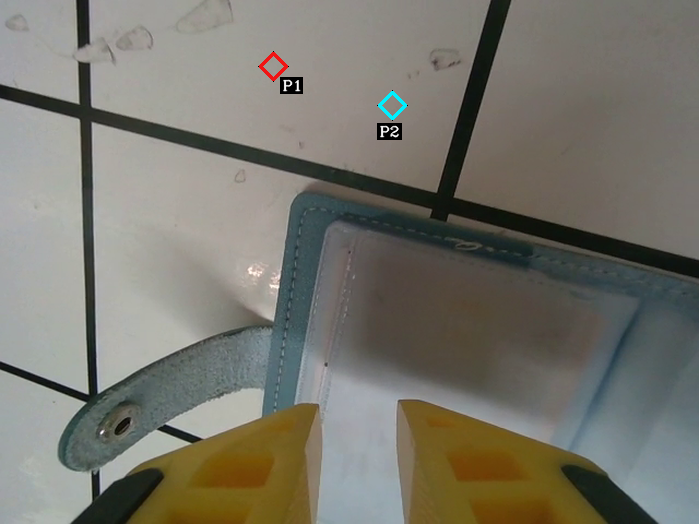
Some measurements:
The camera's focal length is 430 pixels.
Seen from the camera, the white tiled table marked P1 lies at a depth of 4.0 in.
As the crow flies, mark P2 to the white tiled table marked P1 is 1.2 in.
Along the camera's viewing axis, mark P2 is 3.8 in out.
